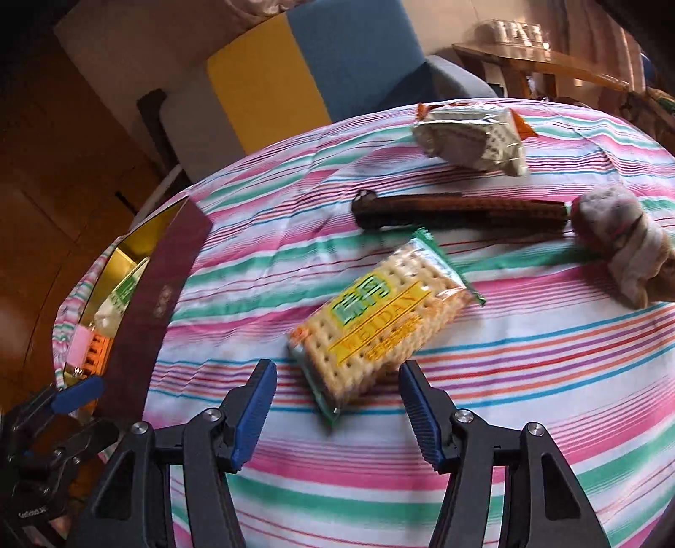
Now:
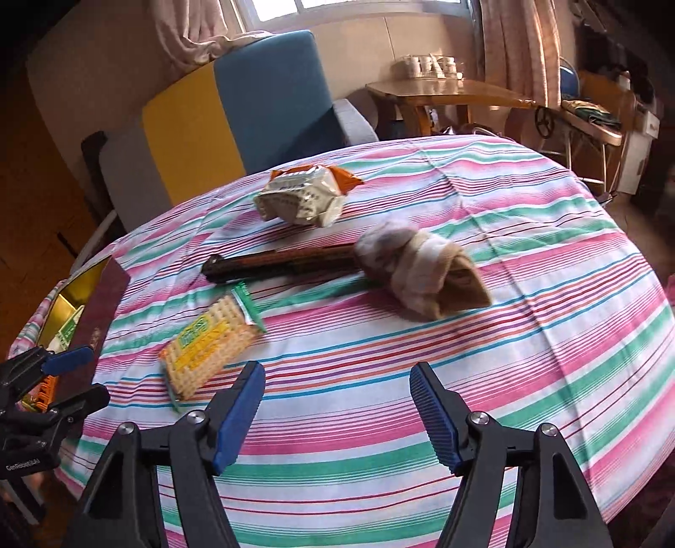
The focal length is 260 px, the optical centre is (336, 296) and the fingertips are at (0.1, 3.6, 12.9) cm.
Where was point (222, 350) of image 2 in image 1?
[423, 328]
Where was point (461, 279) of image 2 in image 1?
[668, 269]
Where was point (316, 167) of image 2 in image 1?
[492, 105]
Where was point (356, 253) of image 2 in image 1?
[583, 216]
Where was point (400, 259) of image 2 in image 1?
[631, 234]
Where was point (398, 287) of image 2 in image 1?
[619, 266]
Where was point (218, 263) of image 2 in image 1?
[376, 200]
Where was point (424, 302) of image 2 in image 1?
[638, 288]
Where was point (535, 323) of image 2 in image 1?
out of view
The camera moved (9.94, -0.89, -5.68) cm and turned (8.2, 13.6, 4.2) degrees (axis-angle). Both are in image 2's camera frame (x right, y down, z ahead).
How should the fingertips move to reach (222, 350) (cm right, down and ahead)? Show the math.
In image 1: (423, 328)
Lens distortion: too large to triangulate
Depth ≈ 17.9 cm
Right of the camera ≈ -8.5 cm
Down from the camera ≈ 4.1 cm
Offset = (right, down, depth) - fingertips = (-8.5, 4.1, 17.9) - (0.1, 3.6, 12.9) = (-8.6, 0.5, 5.0) cm
Between the fingers? no
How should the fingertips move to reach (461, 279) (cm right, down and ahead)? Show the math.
In image 1: (668, 269)
Lens distortion: too large to triangulate
Depth ≈ 15.5 cm
Right of the camera ≈ 8.1 cm
Down from the camera ≈ -1.1 cm
Offset = (right, down, depth) - fingertips = (8.1, -1.1, 15.5) - (0.1, 3.6, 12.9) = (8.0, -4.7, 2.6) cm
Between the fingers? no
